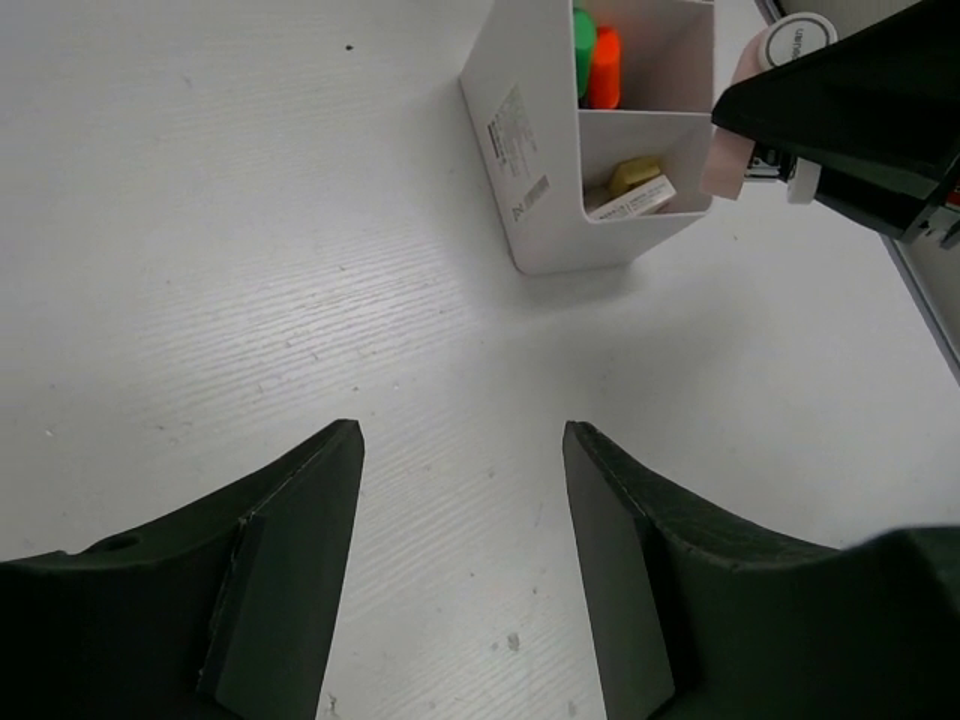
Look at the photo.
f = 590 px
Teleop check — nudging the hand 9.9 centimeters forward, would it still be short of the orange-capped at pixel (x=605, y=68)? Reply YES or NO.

YES

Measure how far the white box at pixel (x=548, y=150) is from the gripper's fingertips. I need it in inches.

Close to 7.8 inches.

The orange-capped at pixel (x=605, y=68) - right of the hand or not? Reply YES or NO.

YES

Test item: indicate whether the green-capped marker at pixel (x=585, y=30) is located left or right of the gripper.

My answer: right.

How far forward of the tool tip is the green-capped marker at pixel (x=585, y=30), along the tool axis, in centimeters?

21.4 centimeters or so.

